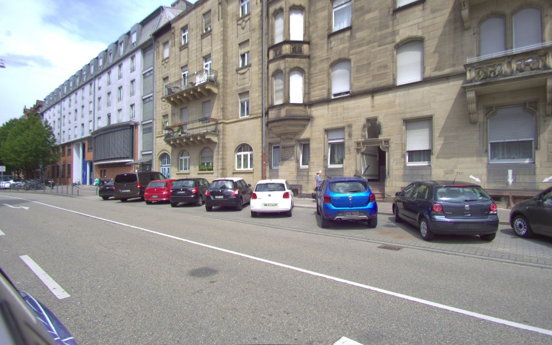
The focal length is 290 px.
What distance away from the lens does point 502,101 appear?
36.0 ft

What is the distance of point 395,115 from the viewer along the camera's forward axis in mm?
13550

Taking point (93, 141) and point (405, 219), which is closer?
point (405, 219)

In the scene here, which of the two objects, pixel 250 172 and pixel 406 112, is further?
pixel 250 172

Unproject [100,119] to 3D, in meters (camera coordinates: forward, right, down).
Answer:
(40.29, -24.07, -7.15)

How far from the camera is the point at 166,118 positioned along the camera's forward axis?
2825 centimetres

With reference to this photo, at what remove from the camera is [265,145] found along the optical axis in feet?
62.5

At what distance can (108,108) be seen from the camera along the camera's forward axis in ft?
125

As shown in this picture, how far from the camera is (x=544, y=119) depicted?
10.2 metres

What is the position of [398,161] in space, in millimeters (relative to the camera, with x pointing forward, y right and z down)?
(13408, 5921, -472)

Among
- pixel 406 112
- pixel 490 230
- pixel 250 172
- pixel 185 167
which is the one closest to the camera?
pixel 490 230

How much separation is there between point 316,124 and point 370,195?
28.0 ft

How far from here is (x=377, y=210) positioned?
338 inches

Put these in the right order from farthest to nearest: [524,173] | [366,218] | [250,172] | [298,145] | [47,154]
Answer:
[47,154] → [250,172] → [298,145] → [524,173] → [366,218]

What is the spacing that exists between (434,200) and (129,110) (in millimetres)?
34584

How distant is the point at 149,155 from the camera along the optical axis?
30754 mm

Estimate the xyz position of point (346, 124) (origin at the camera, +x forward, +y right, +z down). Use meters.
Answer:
(15.24, 3.96, -2.44)

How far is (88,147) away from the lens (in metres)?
43.6

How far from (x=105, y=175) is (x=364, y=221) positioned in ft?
129

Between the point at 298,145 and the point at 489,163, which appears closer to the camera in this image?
the point at 489,163

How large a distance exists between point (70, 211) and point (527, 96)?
1978 centimetres

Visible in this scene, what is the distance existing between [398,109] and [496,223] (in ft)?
26.4

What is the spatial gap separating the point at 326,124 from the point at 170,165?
16.9 meters
